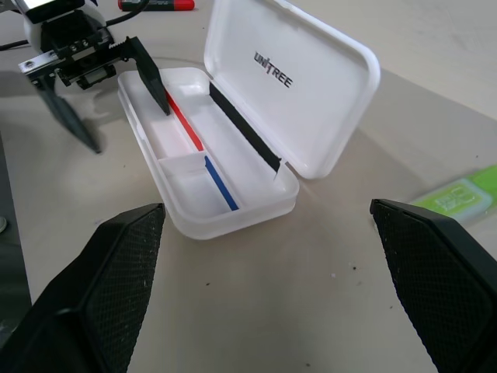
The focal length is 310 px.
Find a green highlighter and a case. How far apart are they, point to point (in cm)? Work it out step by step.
Green highlighter: pixel (470, 196), depth: about 20.9 cm
Case: pixel (289, 89), depth: about 21.9 cm
Difference across the image: about 14.4 cm
Depth difference = 21.9 - 20.9 = 1.0 cm
Distance = sqrt(difference across the image^2 + depth difference^2) = sqrt(14.4^2 + 1.0^2) = 14.4 cm
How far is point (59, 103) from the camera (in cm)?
25.7
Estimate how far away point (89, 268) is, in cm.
6.1
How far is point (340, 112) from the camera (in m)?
0.184
